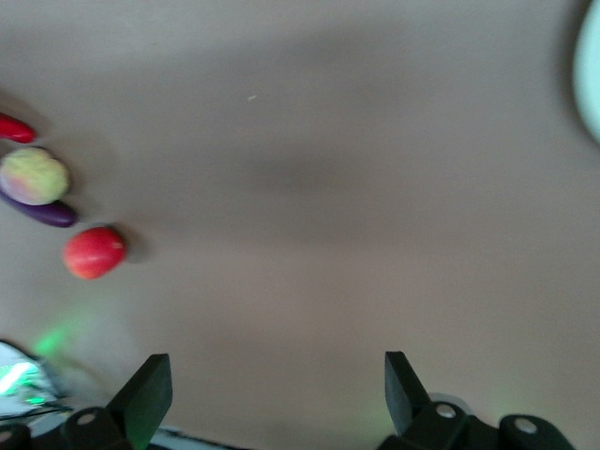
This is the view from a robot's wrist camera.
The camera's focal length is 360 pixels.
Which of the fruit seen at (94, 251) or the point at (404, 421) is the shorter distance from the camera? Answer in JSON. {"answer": "point at (404, 421)"}
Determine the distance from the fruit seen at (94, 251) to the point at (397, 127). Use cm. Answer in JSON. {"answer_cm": 44.4}
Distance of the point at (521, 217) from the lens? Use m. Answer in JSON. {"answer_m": 0.375}
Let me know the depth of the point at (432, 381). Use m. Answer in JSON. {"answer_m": 0.544}
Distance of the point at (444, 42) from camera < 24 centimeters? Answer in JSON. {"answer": false}
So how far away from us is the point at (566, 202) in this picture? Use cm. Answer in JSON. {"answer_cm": 35.4}
